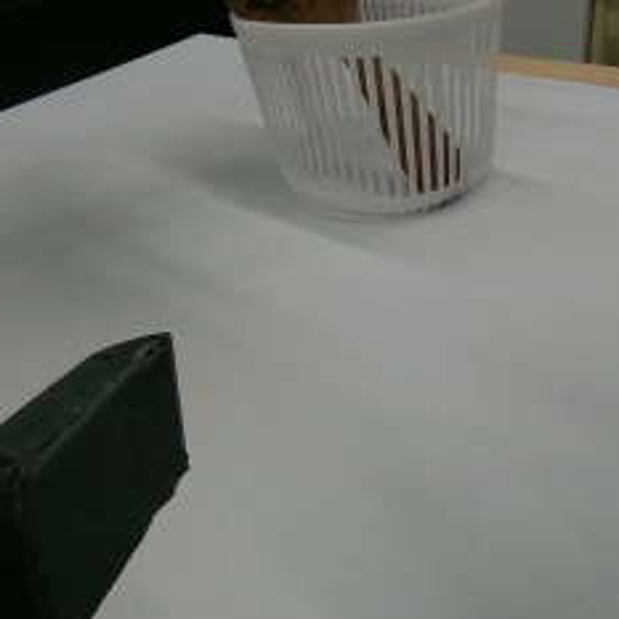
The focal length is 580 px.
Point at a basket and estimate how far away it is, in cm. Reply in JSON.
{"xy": [373, 136], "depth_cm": 27.2}
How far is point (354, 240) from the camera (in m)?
0.29
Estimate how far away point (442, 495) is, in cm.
17.7
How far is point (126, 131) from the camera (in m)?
0.45
